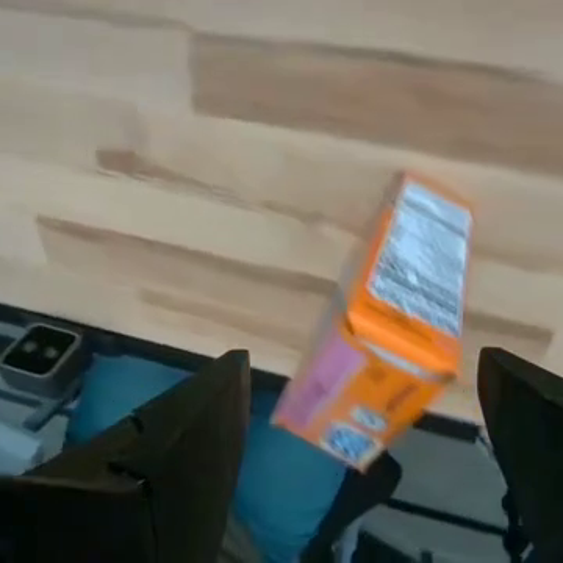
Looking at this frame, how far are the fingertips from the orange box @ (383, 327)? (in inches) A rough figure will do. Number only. 2
